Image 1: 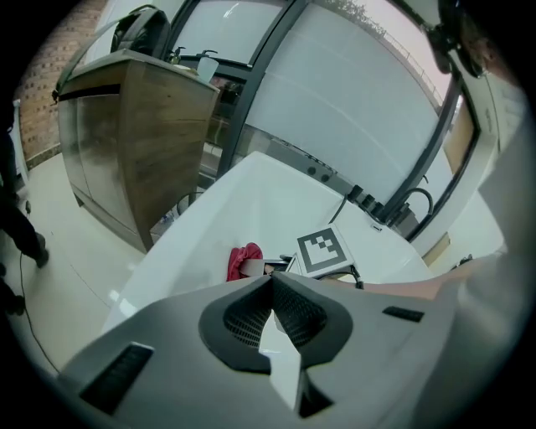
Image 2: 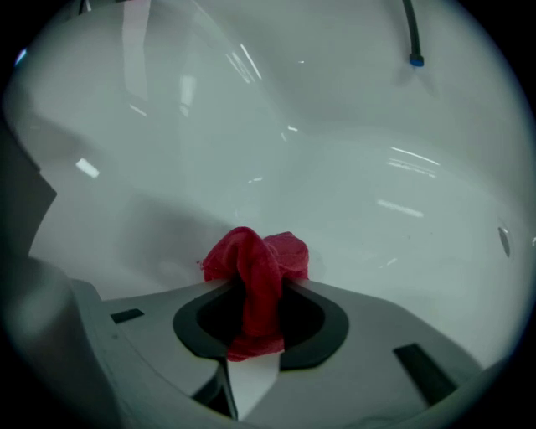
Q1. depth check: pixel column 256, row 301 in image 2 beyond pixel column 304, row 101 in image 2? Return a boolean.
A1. false

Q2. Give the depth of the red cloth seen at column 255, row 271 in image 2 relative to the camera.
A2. It's roughly 8.3 cm from the lens.

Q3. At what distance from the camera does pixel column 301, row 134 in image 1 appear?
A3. Roughly 74.8 cm.

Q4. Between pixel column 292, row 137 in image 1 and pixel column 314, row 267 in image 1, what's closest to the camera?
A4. The closer one is pixel column 314, row 267 in image 1.

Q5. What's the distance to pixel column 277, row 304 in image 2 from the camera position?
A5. Depth: 8.4 cm.

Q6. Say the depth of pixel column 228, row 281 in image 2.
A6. Its depth is about 8.4 cm.

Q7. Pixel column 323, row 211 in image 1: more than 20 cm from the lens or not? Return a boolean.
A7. true

